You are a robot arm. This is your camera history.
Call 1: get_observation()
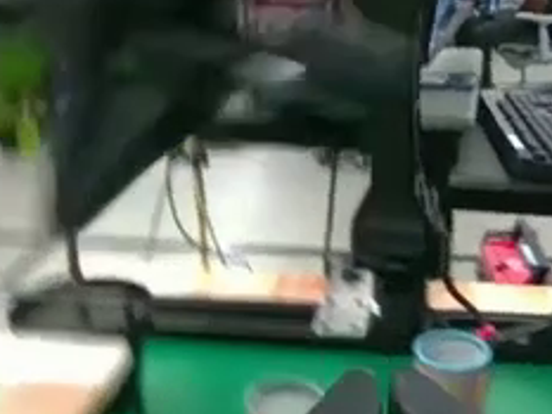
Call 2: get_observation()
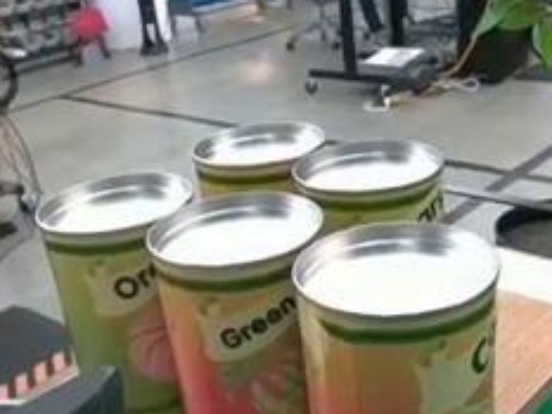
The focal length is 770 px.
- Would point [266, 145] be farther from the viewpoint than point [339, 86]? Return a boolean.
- false
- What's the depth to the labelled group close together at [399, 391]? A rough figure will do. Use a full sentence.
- Seen from the camera, the labelled group close together at [399, 391] lies at a depth of 229 mm.
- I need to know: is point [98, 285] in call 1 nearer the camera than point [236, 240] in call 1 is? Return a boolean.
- true
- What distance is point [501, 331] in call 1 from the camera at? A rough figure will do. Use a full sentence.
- Along the camera's viewing axis, point [501, 331] in call 1 is 738 mm out.
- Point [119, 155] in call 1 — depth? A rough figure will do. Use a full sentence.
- The distance between the lens and point [119, 155] in call 1 is 261 mm.
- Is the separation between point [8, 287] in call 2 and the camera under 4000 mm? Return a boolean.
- true
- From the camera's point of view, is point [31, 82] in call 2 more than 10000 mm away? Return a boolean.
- false
